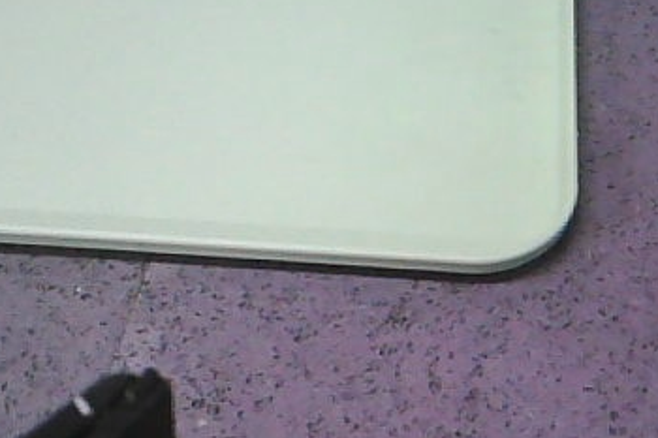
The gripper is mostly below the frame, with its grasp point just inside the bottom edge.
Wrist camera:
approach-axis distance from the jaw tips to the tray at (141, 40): 11 inches
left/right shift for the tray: 5 inches left
